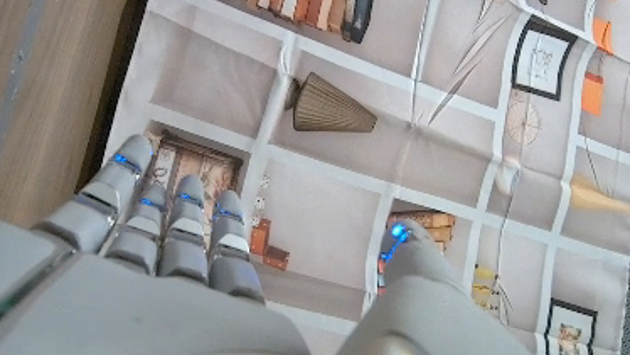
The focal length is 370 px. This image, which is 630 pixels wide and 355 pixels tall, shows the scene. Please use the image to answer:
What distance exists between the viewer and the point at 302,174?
0.529 meters

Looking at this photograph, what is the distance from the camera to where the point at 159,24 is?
0.442 m

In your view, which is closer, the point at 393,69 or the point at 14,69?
the point at 14,69

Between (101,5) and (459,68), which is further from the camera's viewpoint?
(459,68)

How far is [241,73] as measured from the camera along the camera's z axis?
1.596ft

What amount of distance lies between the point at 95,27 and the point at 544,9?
2.247ft

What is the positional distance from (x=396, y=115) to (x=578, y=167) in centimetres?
33.5

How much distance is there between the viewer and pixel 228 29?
1.571 feet

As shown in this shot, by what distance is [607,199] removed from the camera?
0.703m

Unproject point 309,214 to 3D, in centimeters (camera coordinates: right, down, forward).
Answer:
(-1.2, 4.9, 52.8)

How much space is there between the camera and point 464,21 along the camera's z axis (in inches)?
24.48

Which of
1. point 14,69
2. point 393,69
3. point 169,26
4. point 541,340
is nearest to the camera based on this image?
point 14,69

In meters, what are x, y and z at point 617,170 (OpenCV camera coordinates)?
(0.494, -0.008, 0.714)

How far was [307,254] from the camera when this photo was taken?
0.518 meters

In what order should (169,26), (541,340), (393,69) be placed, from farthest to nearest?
(541,340), (393,69), (169,26)

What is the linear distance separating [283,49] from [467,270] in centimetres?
40.8

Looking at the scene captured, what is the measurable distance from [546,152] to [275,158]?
44.5 cm

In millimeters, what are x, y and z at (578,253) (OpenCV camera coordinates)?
(418, 115, 679)

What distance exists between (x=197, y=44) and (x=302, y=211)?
0.247 metres

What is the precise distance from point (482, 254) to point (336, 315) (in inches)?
10.00

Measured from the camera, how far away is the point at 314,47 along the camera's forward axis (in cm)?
52.9

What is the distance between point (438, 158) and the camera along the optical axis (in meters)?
0.598
